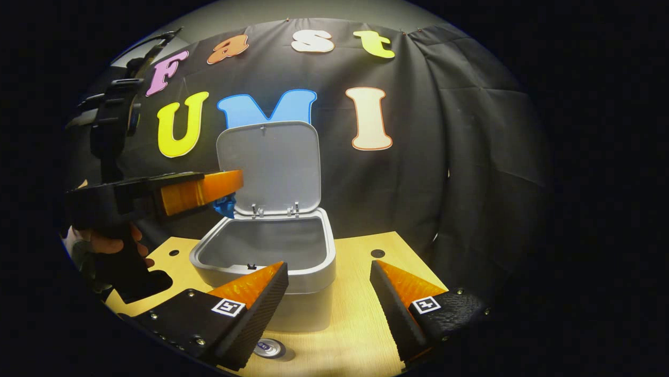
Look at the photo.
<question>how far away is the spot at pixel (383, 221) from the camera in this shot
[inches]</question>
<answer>roughly 27.8 inches</answer>
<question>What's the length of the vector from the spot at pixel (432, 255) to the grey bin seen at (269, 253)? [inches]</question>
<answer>roughly 32.4 inches</answer>
